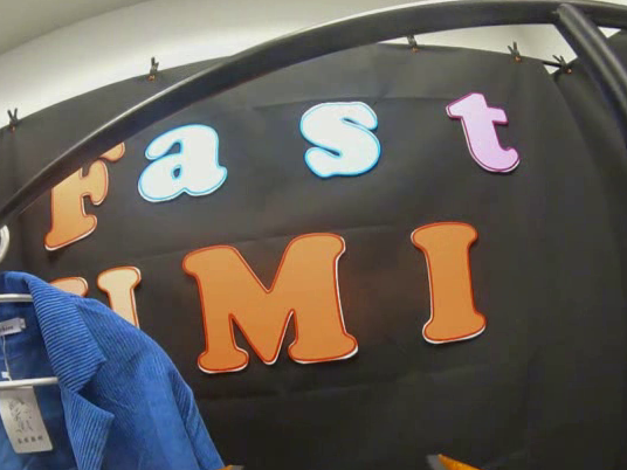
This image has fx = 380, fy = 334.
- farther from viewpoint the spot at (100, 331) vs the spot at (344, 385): the spot at (344, 385)
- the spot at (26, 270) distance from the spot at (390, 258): 93.8 cm
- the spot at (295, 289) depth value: 81.8 cm
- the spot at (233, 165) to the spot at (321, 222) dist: 27.9 cm
